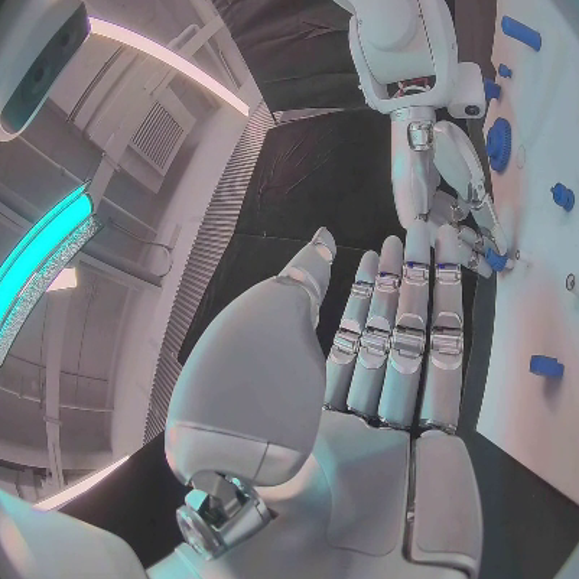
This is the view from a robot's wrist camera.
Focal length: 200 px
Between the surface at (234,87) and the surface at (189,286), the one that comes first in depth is the surface at (189,286).
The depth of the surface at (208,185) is 170 cm.
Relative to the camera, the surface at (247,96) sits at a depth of 184 cm.
